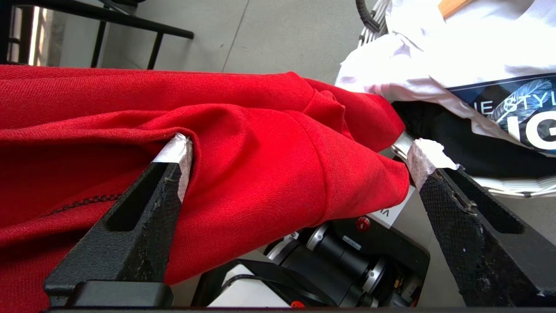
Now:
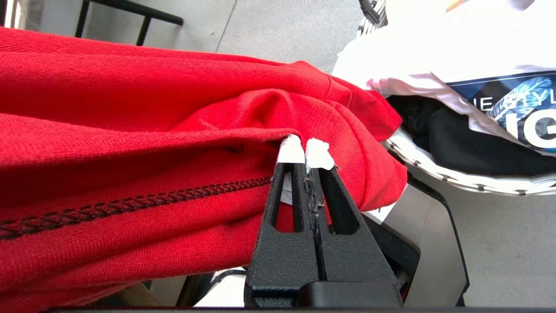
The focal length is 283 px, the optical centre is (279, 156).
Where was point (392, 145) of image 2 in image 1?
[396, 150]
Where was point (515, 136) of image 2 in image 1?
[517, 139]
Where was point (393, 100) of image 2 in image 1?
[397, 105]
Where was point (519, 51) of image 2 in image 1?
[517, 54]
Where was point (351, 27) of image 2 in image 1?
[356, 34]
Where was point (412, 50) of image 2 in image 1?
[412, 57]
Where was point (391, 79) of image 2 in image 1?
[392, 85]
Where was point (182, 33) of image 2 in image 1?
[193, 46]
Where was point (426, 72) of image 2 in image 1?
[425, 77]
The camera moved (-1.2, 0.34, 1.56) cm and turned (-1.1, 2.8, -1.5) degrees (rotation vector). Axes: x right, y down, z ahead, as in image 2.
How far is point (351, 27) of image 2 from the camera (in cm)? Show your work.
Same point in image 1: (356, 34)
Lens distortion: small
With the camera's turn undone = (356, 34) rotated by (1.1, -2.8, 1.5) degrees = (345, 31)
Parallax in x = 345 - 351 = -6 px, too small to triangulate
Depth: about 77.5 cm
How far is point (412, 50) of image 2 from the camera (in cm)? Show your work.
Same point in image 1: (412, 57)
Lens distortion: small
With the camera's turn undone = (412, 57) rotated by (1.1, -2.8, 1.5) degrees = (399, 56)
Parallax in x = 399 - 412 = -13 px
Pixels from centre = 399 - 279 = 120 px
Depth = (focal length * move right - pixels from centre * move ahead) / parallax = (283 * (-1.2) - 120 * 1.56) / (-13) = (-339.6 - 187.2) / (-13) = -526.8 / (-13) = 40.5 cm
